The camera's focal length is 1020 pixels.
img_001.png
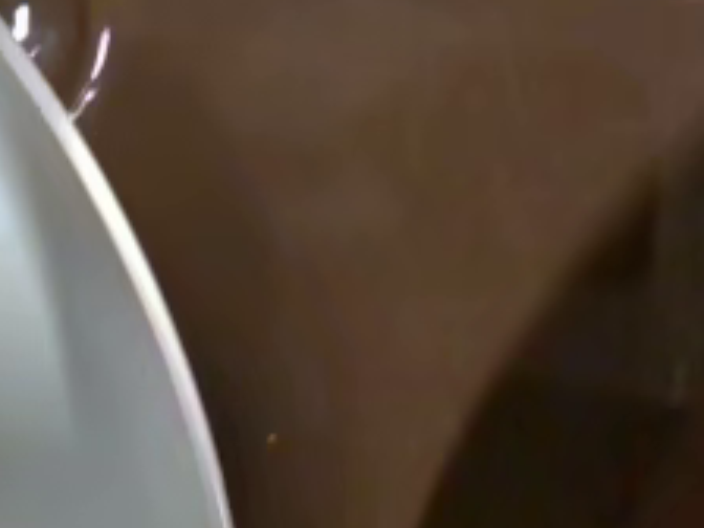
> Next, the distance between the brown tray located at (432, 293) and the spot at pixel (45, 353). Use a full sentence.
Between the brown tray located at (432, 293) and the spot at pixel (45, 353), the distance is 0.038 m.
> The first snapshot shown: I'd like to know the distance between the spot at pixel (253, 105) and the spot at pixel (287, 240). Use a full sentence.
As the crow flies, the spot at pixel (253, 105) to the spot at pixel (287, 240) is 0.013 m.
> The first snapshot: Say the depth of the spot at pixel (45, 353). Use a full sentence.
The spot at pixel (45, 353) has a depth from the camera of 0.098 m.
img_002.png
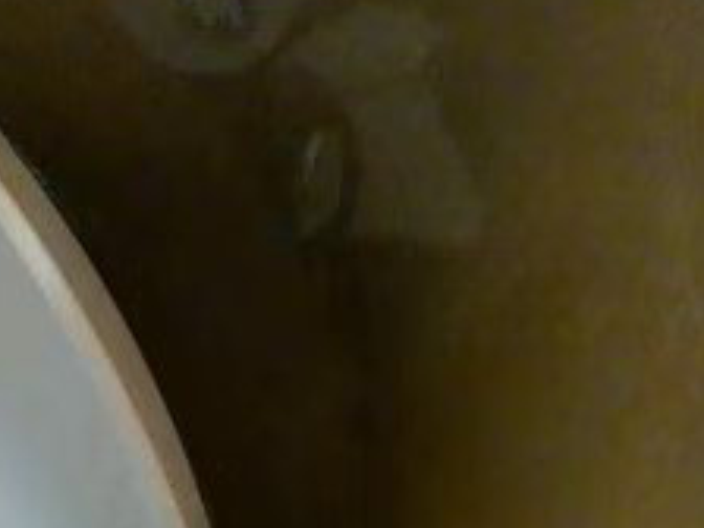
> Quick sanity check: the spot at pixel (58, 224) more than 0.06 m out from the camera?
yes
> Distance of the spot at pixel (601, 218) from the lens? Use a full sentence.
The depth of the spot at pixel (601, 218) is 0.086 m.
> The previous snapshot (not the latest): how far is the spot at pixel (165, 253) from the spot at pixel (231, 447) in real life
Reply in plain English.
Straight-line distance, the spot at pixel (231, 447) to the spot at pixel (165, 253): 0.021 m.
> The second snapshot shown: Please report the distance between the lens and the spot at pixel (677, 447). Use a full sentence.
The spot at pixel (677, 447) lies at roughly 0.089 m from the camera.
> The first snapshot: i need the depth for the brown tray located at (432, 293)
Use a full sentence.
The z-distance from the camera to the brown tray located at (432, 293) is 0.098 m.
